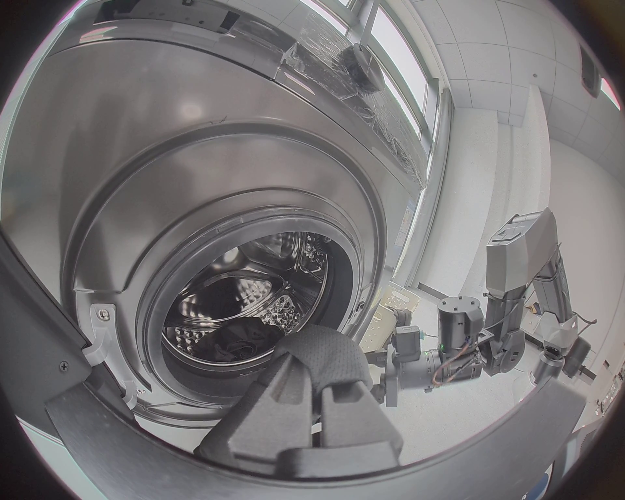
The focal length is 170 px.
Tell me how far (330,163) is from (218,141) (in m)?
0.11

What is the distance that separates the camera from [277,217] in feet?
0.49

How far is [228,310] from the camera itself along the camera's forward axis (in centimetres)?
49.0

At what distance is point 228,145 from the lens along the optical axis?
0.10 metres

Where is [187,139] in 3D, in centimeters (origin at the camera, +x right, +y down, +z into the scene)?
(-8.0, -7.2, 8.2)

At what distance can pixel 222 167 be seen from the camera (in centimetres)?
10.8

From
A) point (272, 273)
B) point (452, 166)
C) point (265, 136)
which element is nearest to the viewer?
point (265, 136)

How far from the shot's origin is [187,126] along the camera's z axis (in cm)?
7.7

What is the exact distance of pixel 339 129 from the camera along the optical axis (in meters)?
0.15

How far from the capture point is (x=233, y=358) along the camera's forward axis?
0.29m

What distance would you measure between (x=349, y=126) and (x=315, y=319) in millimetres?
351

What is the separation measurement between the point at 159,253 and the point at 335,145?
7.14 inches

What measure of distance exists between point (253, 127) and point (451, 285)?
2475 millimetres

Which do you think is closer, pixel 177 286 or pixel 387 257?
pixel 177 286

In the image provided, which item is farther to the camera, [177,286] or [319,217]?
[319,217]

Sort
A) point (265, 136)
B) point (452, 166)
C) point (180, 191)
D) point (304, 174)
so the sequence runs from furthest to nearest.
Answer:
point (452, 166) → point (304, 174) → point (265, 136) → point (180, 191)

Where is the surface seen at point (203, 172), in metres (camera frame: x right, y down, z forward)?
(-0.076, -0.054, 0.100)

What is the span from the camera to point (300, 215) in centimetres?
16.6

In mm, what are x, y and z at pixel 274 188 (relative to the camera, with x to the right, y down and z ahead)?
(-33, -54, 142)

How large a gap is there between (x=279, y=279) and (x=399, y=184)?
45.5cm

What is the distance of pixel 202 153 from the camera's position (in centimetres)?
9.4

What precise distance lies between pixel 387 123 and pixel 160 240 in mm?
276

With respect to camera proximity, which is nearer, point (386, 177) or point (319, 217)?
point (319, 217)
